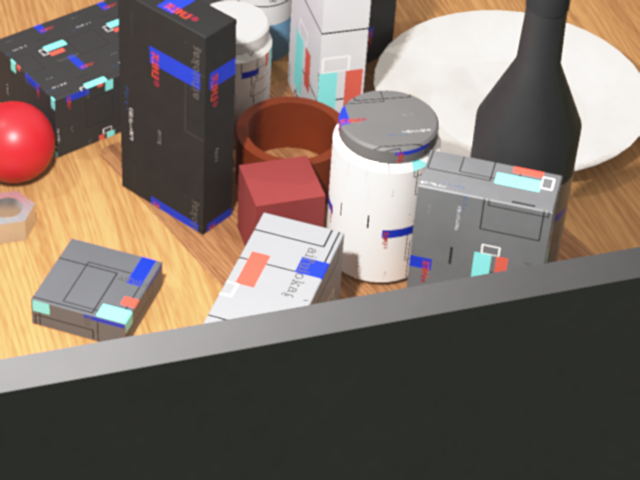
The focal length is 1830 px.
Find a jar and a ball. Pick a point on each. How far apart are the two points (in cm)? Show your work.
Jar: pixel (379, 180), depth ≈ 136.8 cm
Ball: pixel (24, 142), depth ≈ 146.9 cm
Difference in the image plane ≈ 28.4 cm
Depth difference = 146.9 − 136.8 = 10.1 cm
Total distance = √(difference in the image plane² + depth difference²) = √(28.4² + 10.1²) = 30.1 cm
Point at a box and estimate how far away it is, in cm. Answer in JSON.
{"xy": [178, 107], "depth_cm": 141.2}
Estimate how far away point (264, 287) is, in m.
1.325
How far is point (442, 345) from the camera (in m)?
0.847
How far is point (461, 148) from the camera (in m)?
1.566
